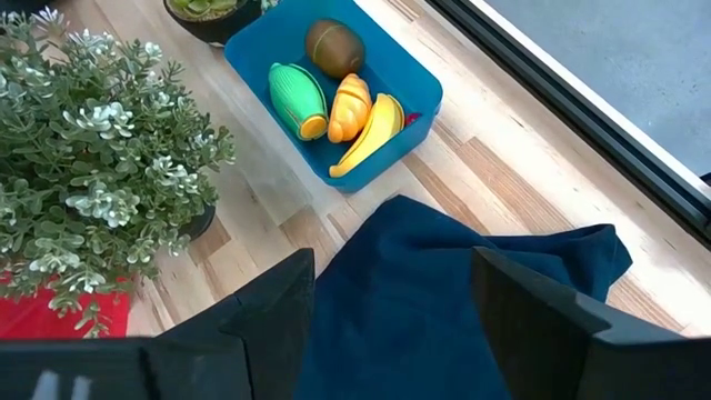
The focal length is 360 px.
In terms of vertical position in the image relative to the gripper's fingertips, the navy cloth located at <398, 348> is further down.
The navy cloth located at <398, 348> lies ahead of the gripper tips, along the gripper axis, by 5.5 inches.
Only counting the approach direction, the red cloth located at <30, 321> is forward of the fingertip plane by 6.5 inches.
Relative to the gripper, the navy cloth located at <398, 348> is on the right.
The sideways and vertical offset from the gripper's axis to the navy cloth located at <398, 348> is 0.7 inches to the right and 6.4 inches down.
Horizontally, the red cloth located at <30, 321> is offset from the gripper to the left.
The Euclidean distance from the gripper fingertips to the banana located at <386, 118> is 9.7 inches.
